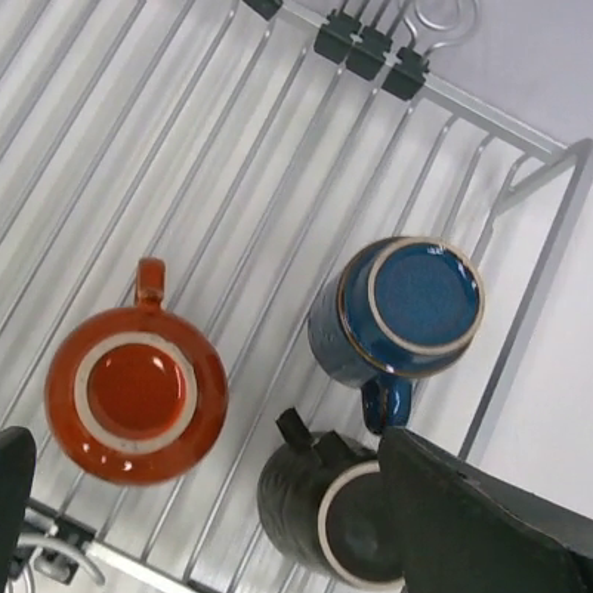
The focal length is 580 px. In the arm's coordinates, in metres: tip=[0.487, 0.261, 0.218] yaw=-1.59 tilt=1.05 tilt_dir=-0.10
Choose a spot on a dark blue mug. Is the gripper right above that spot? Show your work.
Dark blue mug: at (400, 317)
Going straight down, the gripper lands at: (178, 447)
Gap right in the image: about 0.087 m
Gap up in the image: about 0.052 m
Image right, in the arm's axes = (cos(yaw), sin(yaw)) = (cos(-1.59), sin(-1.59)) = (-0.019, -1.000)
Image up, in the arm's axes = (-sin(yaw), cos(yaw)) = (1.000, -0.019)
Move = gap right * image right + gap up * image up = 0.087 * (-0.019, -1.000) + 0.052 * (1.000, -0.019) = (0.050, -0.088) m
Goal = tip + move = (0.487, 0.261) + (0.050, -0.088) = (0.537, 0.173) m
Length of the move = sqrt(0.050^2 + (-0.088)^2) = 0.101 m
Lined up (within 0.02 m)? 0.101 >= 0.02, so no
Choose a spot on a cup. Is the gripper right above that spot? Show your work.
Cup: at (136, 383)
Going straight down, the gripper lands at: (178, 447)
Gap right in the image: about -0.017 m
Gap up in the image: about 0.026 m
Image right, in the arm's axes = (cos(yaw), sin(yaw)) = (cos(-1.59), sin(-1.59)) = (-0.019, -1.000)
Image up, in the arm's axes = (-sin(yaw), cos(yaw)) = (1.000, -0.019)
Move = gap right * image right + gap up * image up = -0.017 * (-0.019, -1.000) + 0.026 * (1.000, -0.019) = (0.026, 0.017) m
Goal = tip + move = (0.487, 0.261) + (0.026, 0.017) = (0.513, 0.278) m
Length of the move = sqrt(0.026^2 + 0.017^2) = 0.031 m
Lined up (within 0.02 m)? 0.031 >= 0.02, so no
